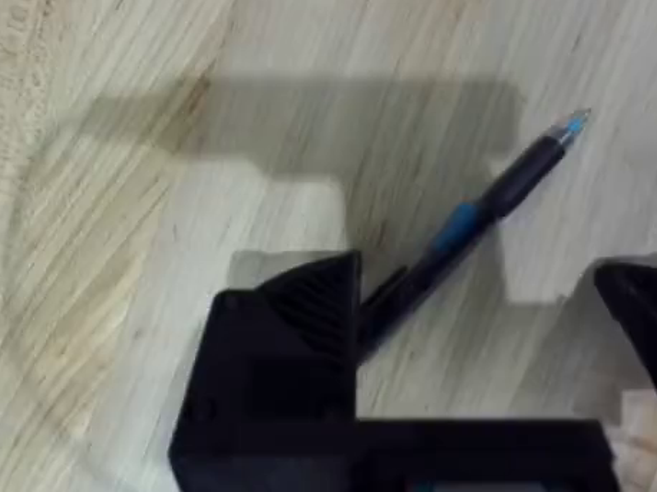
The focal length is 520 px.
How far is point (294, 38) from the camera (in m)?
0.198
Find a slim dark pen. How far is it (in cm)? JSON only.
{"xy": [413, 283], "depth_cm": 20.3}
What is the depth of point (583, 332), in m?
0.214
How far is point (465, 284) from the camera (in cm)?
21.0
